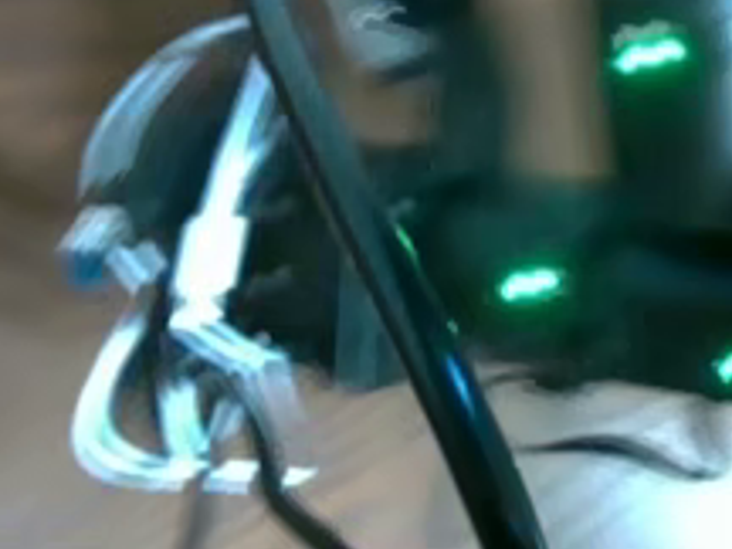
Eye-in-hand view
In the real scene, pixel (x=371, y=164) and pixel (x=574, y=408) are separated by 29.8 cm, point to point.
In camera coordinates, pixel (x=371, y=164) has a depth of 30.5 cm.
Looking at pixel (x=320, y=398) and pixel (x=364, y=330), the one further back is pixel (x=320, y=398).
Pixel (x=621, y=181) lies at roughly 24.9 cm from the camera.
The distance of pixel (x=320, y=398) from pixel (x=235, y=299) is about 14.7 cm.
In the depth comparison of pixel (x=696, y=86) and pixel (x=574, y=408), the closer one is pixel (x=696, y=86).
